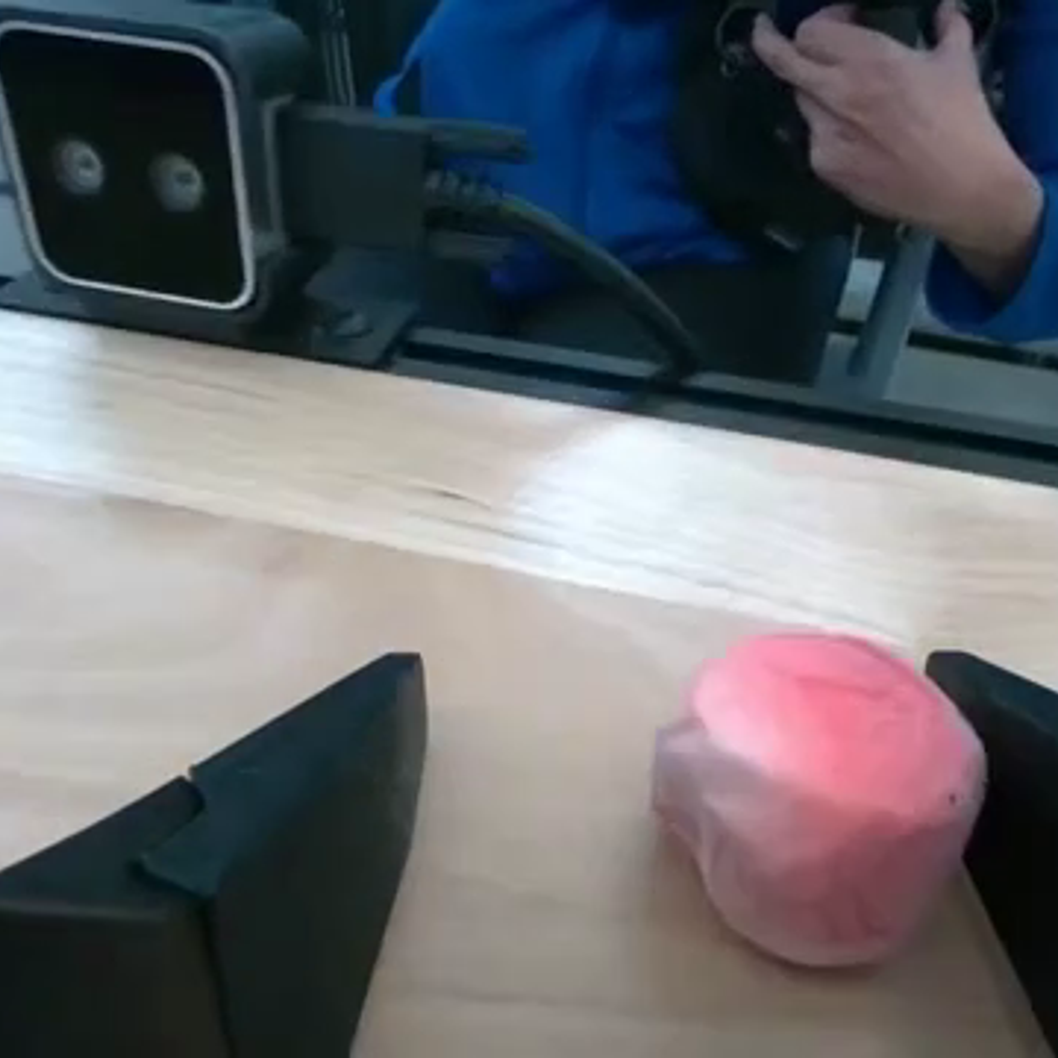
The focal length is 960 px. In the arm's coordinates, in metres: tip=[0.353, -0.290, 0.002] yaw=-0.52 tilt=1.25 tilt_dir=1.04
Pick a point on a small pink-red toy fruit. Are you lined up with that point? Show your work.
Small pink-red toy fruit: at (824, 794)
Spot straight below the gripper: (675, 737)
Error right in the image ~ 0.009 m
Error up in the image ~ -0.025 m
Image right, in the arm's axes = (cos(yaw), sin(yaw)) = (cos(-0.52), sin(-0.52)) = (0.868, -0.497)
Image up, in the arm's axes = (-sin(yaw), cos(yaw)) = (0.497, 0.868)
Move = error right * image right + error up * image up = 0.009 * (0.868, -0.497) + (-0.025) * (0.497, 0.868) = (-0.005, -0.026) m
New position = tip + move = (0.353, -0.290) + (-0.005, -0.026) = (0.348, -0.316) m
Length of the move = sqrt((-0.005)**2 + (-0.026)**2) = 0.026 m
Lined up (within 0.02 m)? 0.026 >= 0.02, so no
